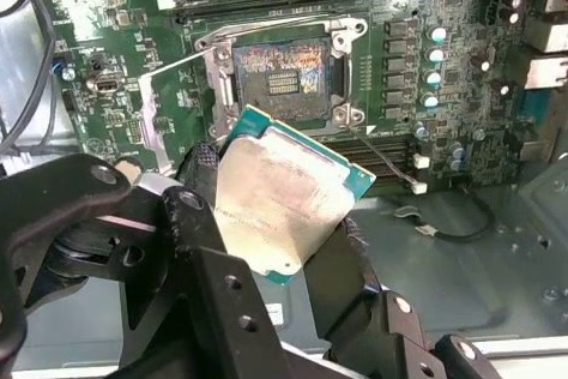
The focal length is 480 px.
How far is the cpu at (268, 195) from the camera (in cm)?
14.9
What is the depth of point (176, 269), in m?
0.094
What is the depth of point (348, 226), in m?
0.147
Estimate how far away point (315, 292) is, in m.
0.145
